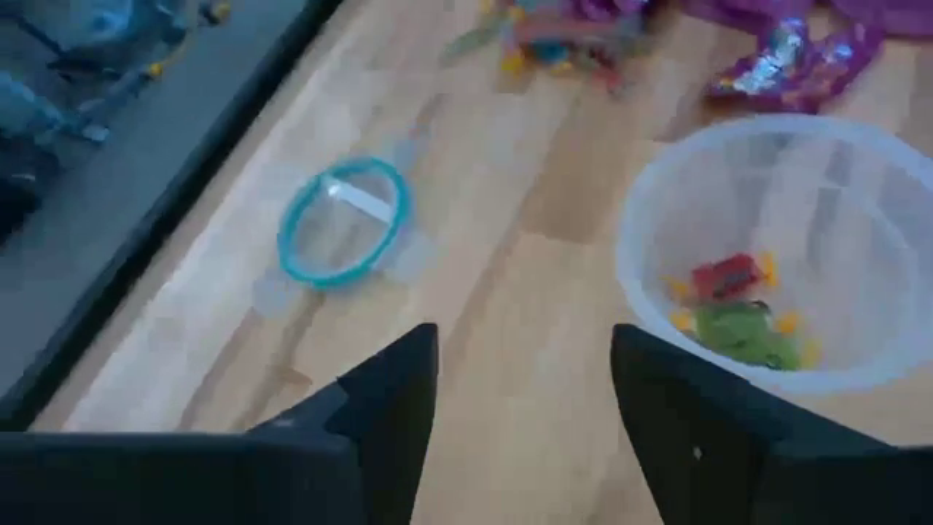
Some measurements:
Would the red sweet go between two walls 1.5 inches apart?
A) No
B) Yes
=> B) Yes
